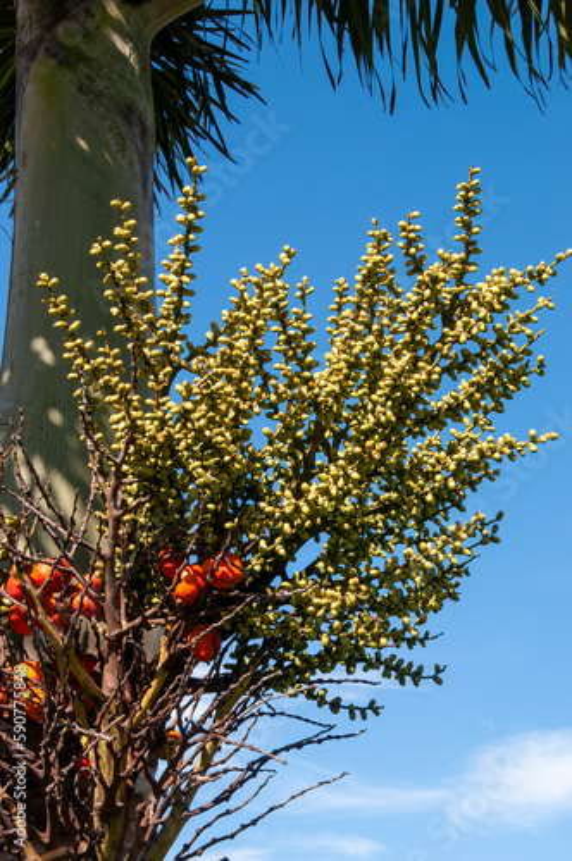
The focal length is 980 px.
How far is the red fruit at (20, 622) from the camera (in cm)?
274.0
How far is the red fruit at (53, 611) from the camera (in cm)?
274.6
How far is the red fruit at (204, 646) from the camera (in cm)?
268.4
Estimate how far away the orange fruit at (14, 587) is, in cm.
273.4
